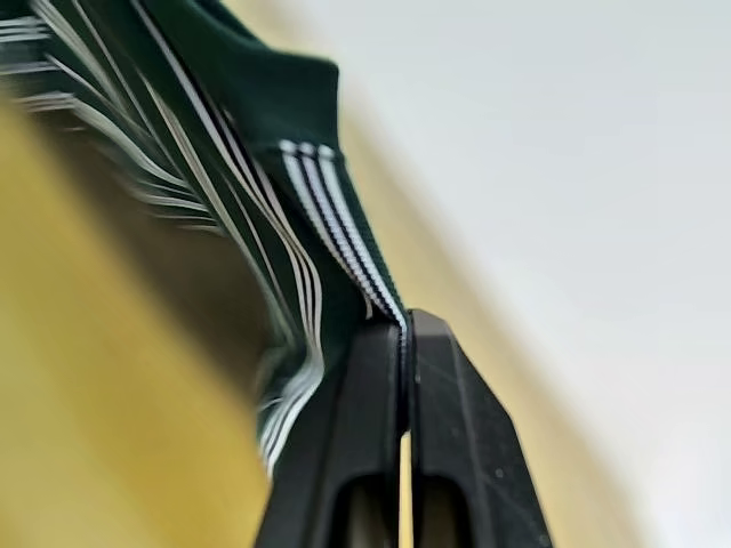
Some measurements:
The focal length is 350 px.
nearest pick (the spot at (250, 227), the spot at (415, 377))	The spot at (415, 377)
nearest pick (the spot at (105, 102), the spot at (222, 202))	The spot at (222, 202)
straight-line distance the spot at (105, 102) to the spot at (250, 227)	0.106 m
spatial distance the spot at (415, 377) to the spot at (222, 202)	0.109 m
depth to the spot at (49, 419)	0.141 m
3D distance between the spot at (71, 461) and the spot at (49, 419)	0.020 m
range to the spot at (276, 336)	0.164 m
